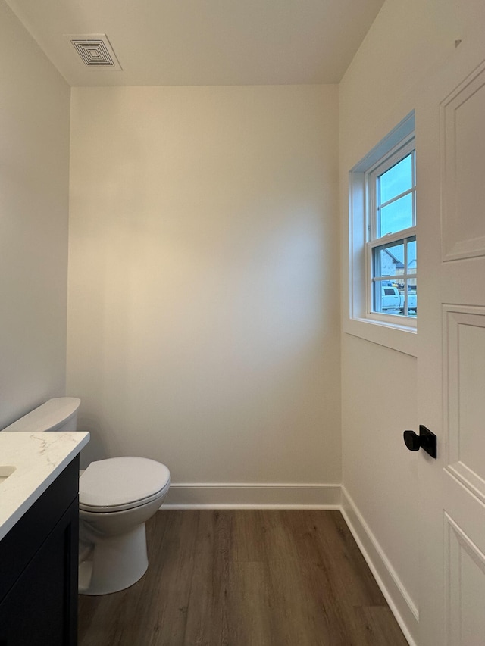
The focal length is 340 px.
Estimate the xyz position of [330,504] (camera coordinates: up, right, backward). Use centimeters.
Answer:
(-114, 55, -212)

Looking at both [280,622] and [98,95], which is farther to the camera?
[98,95]

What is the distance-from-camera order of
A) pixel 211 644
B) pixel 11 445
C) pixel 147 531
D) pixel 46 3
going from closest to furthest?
pixel 11 445, pixel 211 644, pixel 46 3, pixel 147 531

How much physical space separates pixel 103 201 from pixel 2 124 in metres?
0.65

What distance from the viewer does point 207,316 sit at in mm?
2113

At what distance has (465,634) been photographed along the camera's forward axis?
765mm

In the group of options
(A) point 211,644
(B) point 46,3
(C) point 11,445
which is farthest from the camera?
(B) point 46,3

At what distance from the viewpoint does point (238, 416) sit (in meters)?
2.13

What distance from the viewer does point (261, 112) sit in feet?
6.84

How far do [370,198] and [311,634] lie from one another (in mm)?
2048

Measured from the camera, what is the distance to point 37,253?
178cm

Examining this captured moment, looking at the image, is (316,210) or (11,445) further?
(316,210)

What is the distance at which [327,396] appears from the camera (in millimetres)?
2129

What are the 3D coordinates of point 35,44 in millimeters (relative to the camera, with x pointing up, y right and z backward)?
(1412, -1049, -1711)

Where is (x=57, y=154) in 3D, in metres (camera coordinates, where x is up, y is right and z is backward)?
(0.97, -1.06, -1.95)

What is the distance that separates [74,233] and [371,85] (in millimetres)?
1820

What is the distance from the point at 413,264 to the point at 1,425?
6.34 ft

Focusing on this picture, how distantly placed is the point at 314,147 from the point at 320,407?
5.31 ft

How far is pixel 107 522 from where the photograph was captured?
141cm

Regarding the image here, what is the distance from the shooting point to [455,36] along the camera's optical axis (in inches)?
38.0

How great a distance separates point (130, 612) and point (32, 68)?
8.41 ft

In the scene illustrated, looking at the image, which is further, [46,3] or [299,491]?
[299,491]

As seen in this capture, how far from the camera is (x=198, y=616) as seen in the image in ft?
4.56
